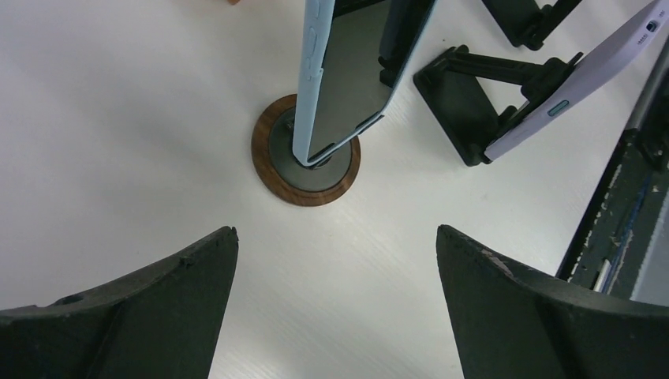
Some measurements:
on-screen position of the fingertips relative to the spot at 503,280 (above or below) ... above
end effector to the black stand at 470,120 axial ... 20.0cm
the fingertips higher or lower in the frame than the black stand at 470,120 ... lower
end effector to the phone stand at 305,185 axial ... 9.4cm
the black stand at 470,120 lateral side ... right
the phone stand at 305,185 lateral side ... left
